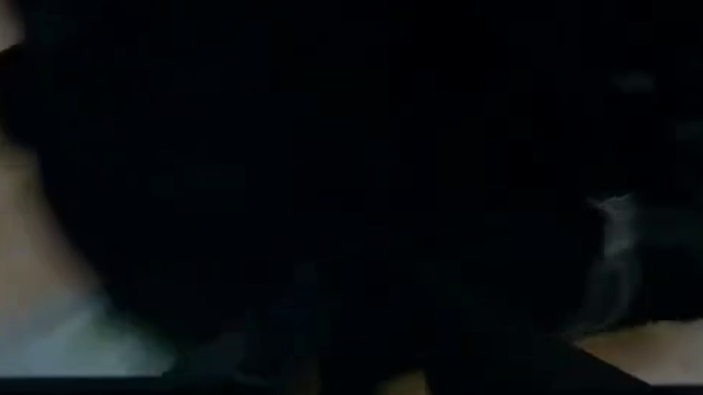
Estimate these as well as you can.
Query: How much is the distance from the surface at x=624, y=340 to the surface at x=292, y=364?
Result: ~24.8 centimeters
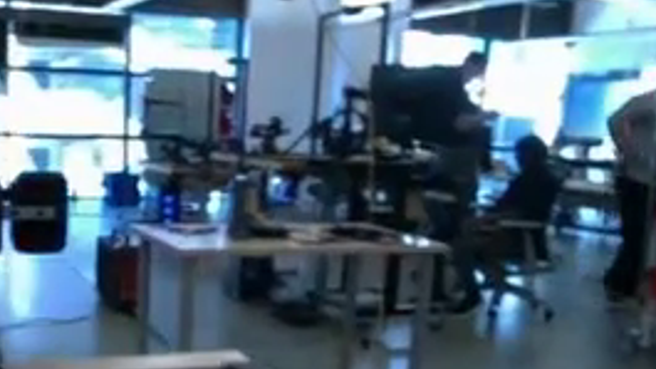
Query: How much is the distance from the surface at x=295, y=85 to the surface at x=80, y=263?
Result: ~203.3 centimeters
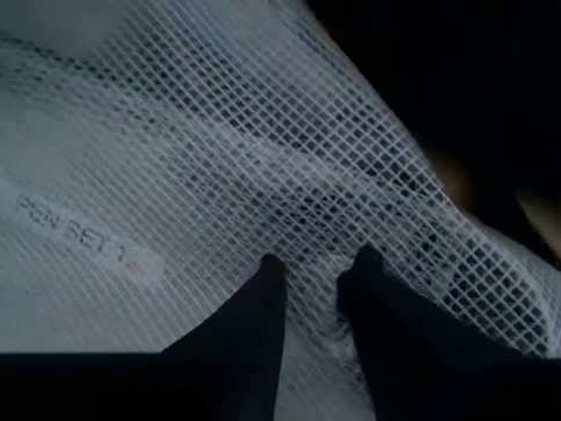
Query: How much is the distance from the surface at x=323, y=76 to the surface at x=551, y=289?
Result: ~9.1 centimeters
